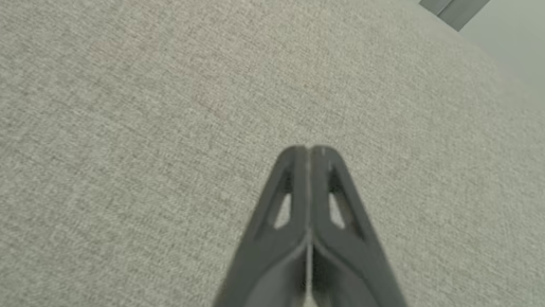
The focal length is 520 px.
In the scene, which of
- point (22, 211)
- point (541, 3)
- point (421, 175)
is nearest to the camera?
point (22, 211)

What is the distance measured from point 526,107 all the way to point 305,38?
0.203m

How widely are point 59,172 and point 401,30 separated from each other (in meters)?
0.259

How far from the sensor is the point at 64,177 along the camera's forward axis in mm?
167

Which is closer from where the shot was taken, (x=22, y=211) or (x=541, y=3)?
(x=22, y=211)

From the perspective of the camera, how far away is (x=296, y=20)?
11.12 inches

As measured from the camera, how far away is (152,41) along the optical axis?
8.61 inches

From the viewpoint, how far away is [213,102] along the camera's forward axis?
0.704ft

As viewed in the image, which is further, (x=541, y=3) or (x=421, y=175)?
(x=541, y=3)

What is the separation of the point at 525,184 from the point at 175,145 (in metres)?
0.216

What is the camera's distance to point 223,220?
186mm

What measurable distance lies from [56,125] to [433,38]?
0.933 ft

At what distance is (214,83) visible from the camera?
22.2 centimetres

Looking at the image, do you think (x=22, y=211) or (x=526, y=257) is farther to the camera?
(x=526, y=257)

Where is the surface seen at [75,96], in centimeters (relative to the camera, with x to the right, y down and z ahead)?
(-6.9, -2.0, 18.5)

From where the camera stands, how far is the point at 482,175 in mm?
282

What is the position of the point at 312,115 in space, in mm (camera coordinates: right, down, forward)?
(20, -18, 241)

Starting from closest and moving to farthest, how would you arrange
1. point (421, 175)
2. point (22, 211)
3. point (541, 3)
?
point (22, 211)
point (421, 175)
point (541, 3)

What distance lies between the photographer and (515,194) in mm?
288

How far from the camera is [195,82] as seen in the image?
21.6 cm

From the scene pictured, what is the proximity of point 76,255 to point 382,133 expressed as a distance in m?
0.159

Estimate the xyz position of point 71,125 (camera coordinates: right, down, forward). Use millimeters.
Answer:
(-67, -10, 178)
